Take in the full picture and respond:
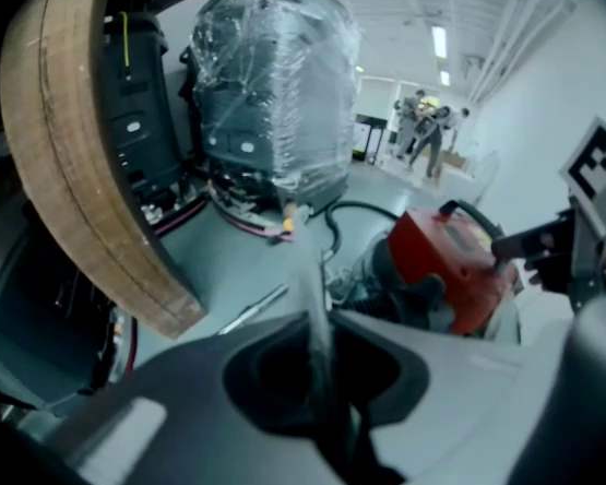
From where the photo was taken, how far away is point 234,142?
55.3 cm

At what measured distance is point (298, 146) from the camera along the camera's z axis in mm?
537

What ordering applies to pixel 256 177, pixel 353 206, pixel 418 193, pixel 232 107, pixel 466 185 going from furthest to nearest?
pixel 466 185
pixel 418 193
pixel 353 206
pixel 256 177
pixel 232 107

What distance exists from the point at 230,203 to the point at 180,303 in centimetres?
52.2

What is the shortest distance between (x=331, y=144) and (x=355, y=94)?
32.6 cm

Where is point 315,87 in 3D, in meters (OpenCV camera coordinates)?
(0.029, -0.524, 0.425)

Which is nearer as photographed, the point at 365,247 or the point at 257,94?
the point at 257,94

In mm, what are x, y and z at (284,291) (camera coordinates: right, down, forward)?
(-64, 166, 555)

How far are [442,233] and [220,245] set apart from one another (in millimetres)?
775

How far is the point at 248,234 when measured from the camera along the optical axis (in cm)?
76.9

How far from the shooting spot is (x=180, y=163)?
2.248 ft

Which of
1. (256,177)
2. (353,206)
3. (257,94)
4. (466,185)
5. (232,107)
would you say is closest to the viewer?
(257,94)

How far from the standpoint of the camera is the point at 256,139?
0.51 metres

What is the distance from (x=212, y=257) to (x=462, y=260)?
77.1 centimetres

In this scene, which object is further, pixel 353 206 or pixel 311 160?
pixel 353 206

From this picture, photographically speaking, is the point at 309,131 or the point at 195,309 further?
the point at 309,131

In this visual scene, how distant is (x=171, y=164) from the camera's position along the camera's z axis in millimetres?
633

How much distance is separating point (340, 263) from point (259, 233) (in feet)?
1.23

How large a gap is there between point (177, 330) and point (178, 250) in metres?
0.39

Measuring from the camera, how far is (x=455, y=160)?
212.2 centimetres

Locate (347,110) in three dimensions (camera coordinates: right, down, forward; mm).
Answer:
(199, -617, 617)

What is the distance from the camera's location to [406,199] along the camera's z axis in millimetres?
1161

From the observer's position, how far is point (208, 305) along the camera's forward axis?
516mm
